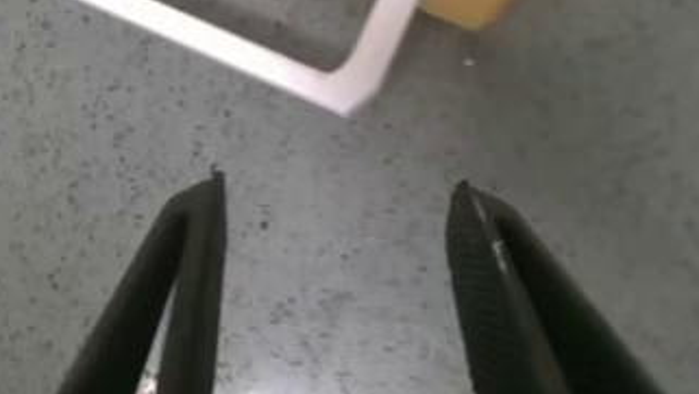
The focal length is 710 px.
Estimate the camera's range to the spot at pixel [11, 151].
32.3 cm
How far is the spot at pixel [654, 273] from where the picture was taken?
31.4 cm
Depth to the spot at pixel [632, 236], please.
31.4 cm
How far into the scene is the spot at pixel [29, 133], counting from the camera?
32.3 cm
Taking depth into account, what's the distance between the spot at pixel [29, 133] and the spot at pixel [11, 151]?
1.2 cm
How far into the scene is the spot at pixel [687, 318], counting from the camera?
31.2 cm
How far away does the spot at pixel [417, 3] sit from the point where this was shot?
27.8 cm
